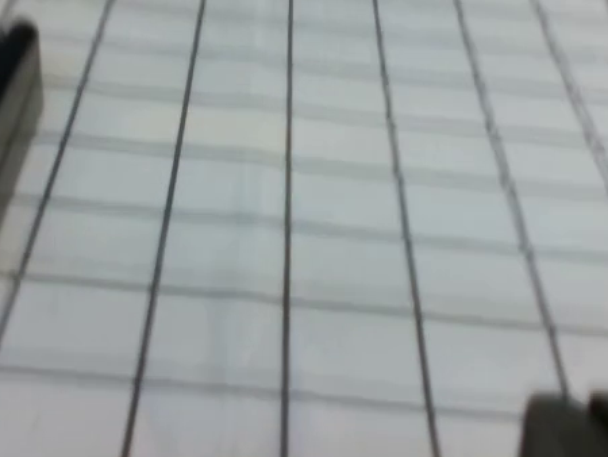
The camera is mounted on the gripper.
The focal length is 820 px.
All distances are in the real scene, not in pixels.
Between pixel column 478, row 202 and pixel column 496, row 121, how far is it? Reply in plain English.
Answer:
Around 0.062 m, point to point.
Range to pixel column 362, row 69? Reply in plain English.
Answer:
Pixel column 362, row 69 sits about 0.414 m away.
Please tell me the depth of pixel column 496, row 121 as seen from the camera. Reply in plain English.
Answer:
Maybe 0.400 m.
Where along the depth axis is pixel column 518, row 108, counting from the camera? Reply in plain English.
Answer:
Somewhere near 0.409 m.
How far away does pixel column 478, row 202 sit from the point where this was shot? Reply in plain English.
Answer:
I'd estimate 0.356 m.
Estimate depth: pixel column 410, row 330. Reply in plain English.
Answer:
Estimated at 0.301 m.
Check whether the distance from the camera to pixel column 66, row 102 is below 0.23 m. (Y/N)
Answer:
N
